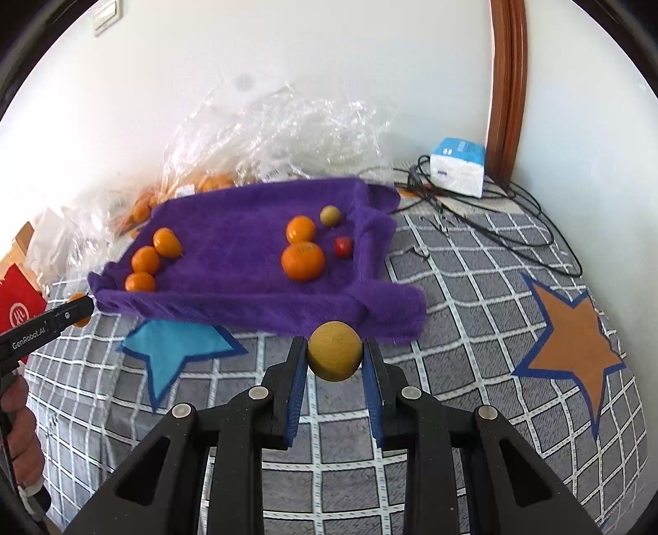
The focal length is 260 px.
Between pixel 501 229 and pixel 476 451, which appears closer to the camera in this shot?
pixel 476 451

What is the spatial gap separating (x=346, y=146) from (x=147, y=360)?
16.54 inches

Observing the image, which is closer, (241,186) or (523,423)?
(523,423)

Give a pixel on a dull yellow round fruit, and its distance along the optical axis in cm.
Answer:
[335,357], 10.0 cm

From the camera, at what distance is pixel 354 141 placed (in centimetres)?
39.2

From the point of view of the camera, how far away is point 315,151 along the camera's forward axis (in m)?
0.400

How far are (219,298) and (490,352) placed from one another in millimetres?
235

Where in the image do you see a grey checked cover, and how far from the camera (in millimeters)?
(454, 296), 214 millimeters

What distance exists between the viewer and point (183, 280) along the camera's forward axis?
0.271 meters

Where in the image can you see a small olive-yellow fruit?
(330,214)

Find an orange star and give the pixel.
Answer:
(573,345)

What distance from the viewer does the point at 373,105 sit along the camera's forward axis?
1.154 ft

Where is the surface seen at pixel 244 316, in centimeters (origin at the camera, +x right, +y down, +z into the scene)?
(-7.3, 4.2, 21.1)

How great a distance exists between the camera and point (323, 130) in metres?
0.380

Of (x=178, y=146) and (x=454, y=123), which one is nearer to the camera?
(x=178, y=146)

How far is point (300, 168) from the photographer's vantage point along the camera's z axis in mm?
375

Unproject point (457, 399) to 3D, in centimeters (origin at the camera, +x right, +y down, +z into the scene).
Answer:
(9.5, 9.6, 15.2)

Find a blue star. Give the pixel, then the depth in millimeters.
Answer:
(176, 345), 214 millimeters

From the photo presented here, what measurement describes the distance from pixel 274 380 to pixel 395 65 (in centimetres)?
51.8

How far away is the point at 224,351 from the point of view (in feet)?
0.684

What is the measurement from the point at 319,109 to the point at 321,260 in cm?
26.9

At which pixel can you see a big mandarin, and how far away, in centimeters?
[302, 261], 23.8 centimeters

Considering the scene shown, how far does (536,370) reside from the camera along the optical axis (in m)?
0.151
